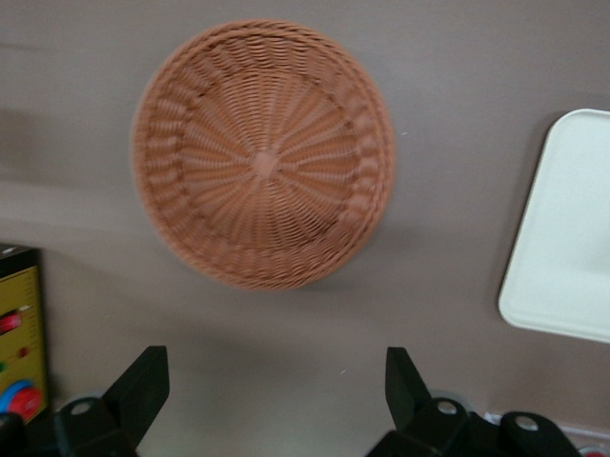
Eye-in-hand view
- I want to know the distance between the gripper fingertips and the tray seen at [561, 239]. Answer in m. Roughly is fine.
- 0.43 metres
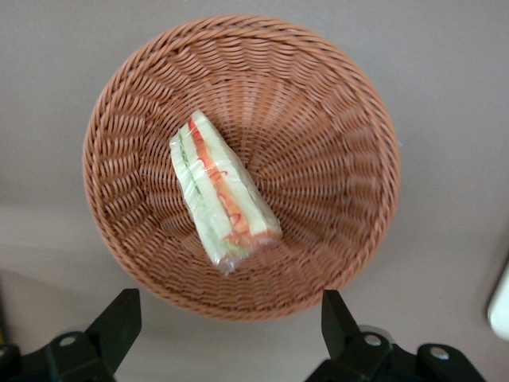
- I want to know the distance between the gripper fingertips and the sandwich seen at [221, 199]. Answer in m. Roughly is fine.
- 0.09 metres
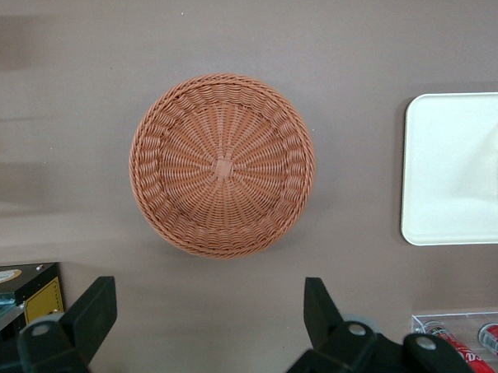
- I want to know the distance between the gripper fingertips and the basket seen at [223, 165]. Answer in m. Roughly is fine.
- 0.39 metres
